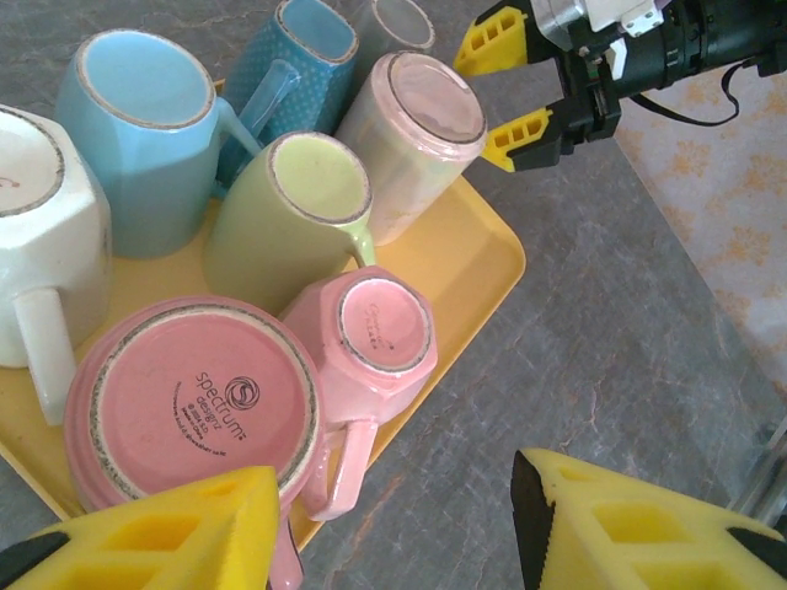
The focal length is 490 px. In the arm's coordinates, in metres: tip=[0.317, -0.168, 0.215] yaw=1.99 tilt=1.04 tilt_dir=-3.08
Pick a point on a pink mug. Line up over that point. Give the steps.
Pink mug: pixel (194, 390)
Going straight down, the gripper lands at: (199, 525)
Offset right in the image ≈ -0.028 m
Offset up in the image ≈ 0.037 m
Image right, in the arm's axes = (cos(yaw), sin(yaw)) = (cos(1.99), sin(1.99)) = (-0.407, 0.913)
Image up, in the arm's axes = (-sin(yaw), cos(yaw)) = (-0.913, -0.407)
Move = offset right × image right + offset up × image up = -0.028 × (-0.407, 0.913) + 0.037 × (-0.913, -0.407) = (-0.022, -0.041) m
New position = tip + move = (0.317, -0.168) + (-0.022, -0.041) = (0.295, -0.209) m
Length of the move = √((-0.022)² + (-0.041)²) = 0.047 m
Lined up before the move (within 0.02 m)? 0.047 ≥ 0.02, so no
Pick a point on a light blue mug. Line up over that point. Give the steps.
Light blue mug: pixel (290, 74)
Going straight down, the gripper lands at: (199, 525)
Offset right in the image ≈ -0.007 m (measured parallel to the ground, though from here the point appears right of the landing spot)
Offset up in the image ≈ 0.235 m
Image right, in the arm's axes = (cos(yaw), sin(yaw)) = (cos(1.99), sin(1.99)) = (-0.407, 0.913)
Image up, in the arm's axes = (-sin(yaw), cos(yaw)) = (-0.913, -0.407)
Move = offset right × image right + offset up × image up = -0.007 × (-0.407, 0.913) + 0.235 × (-0.913, -0.407) = (-0.212, -0.102) m
New position = tip + move = (0.317, -0.168) + (-0.212, -0.102) = (0.105, -0.270) m
Length of the move = √((-0.212)² + (-0.102)²) = 0.235 m
Lined up before the move (within 0.02 m)? 0.235 ≥ 0.02, so no
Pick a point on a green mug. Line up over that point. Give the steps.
Green mug: pixel (288, 232)
Going straight down, the gripper lands at: (199, 525)
Offset right in the image ≈ 0.004 m
Offset up in the image ≈ 0.127 m
Image right, in the arm's axes = (cos(yaw), sin(yaw)) = (cos(1.99), sin(1.99)) = (-0.407, 0.913)
Image up, in the arm's axes = (-sin(yaw), cos(yaw)) = (-0.913, -0.407)
Move = offset right × image right + offset up × image up = 0.004 × (-0.407, 0.913) + 0.127 × (-0.913, -0.407) = (-0.118, -0.048) m
New position = tip + move = (0.317, -0.168) + (-0.118, -0.048) = (0.199, -0.216) m
Length of the move = √((-0.118)² + (-0.048)²) = 0.127 m
Lined up before the move (within 0.02 m)? 0.127 ≥ 0.02, so no
